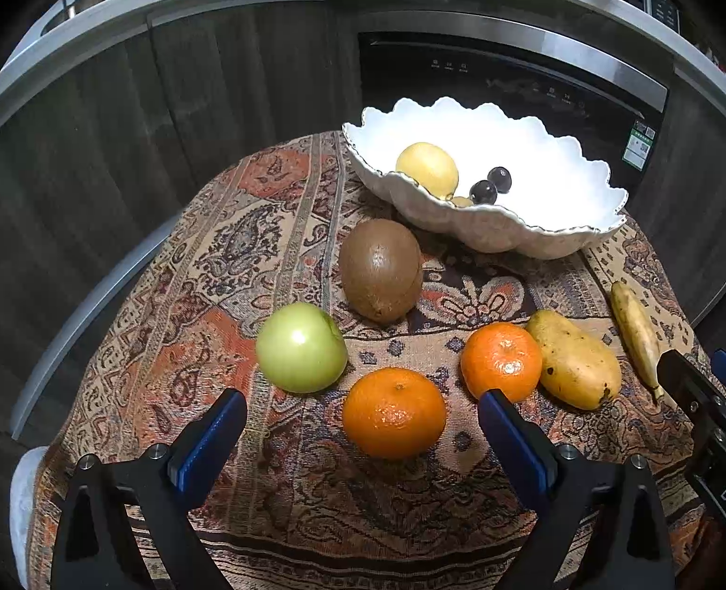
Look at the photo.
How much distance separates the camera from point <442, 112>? The distance from the camera to point <442, 112> is 31.6 cm.
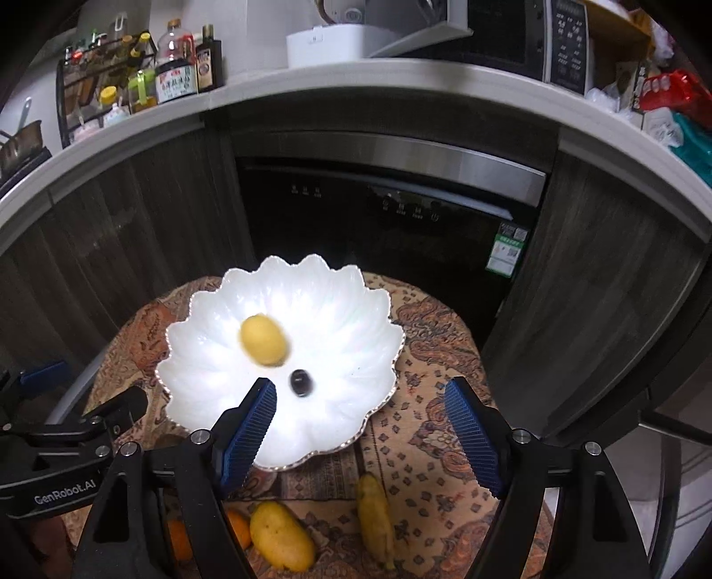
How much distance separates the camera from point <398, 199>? The distance from the camera to point <398, 199> is 40.7 cm.
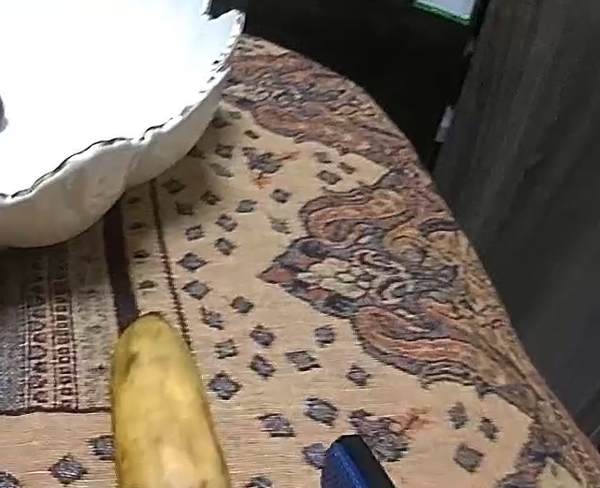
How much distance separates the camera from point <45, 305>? The distance from the camera to point <45, 305> is 19.5 cm.
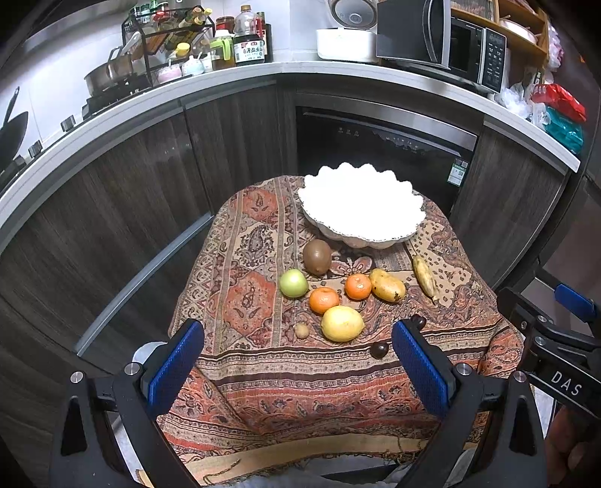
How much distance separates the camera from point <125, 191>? The distance from the camera to point <125, 191> is 38.6 cm.
